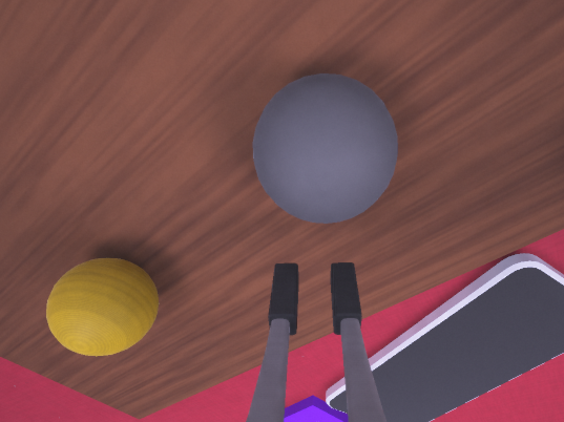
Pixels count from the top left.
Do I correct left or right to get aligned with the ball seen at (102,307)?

Left

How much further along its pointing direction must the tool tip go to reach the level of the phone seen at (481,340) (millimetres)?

Around 22 millimetres

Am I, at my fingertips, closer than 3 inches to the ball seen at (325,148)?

Yes

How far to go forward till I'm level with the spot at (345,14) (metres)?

Around 0.027 metres

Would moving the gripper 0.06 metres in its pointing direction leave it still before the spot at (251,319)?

No

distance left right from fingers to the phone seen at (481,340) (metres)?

Right: 0.084 metres

